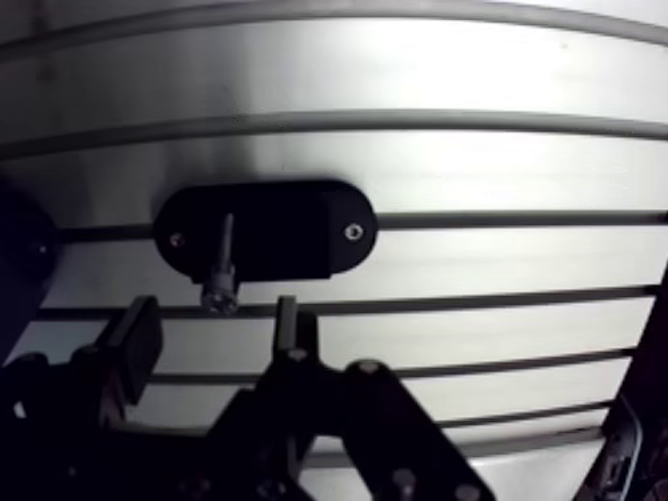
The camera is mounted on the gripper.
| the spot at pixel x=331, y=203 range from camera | 22.5 centimeters |
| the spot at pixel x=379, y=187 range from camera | 23.3 centimeters |
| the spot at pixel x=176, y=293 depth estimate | 25.7 centimeters |
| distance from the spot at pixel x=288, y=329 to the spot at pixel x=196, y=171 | 10.9 centimeters |
